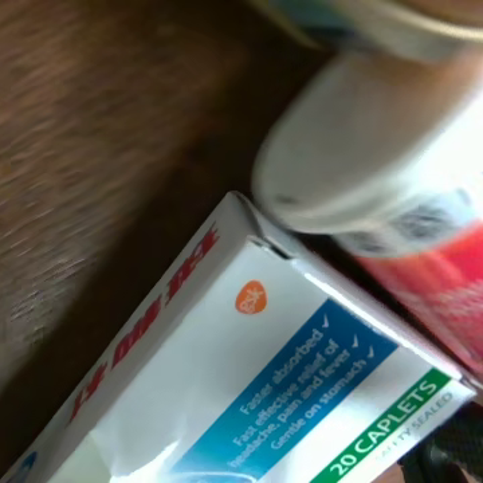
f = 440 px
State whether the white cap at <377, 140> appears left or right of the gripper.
The answer is right.
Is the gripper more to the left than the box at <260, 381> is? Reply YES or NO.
YES
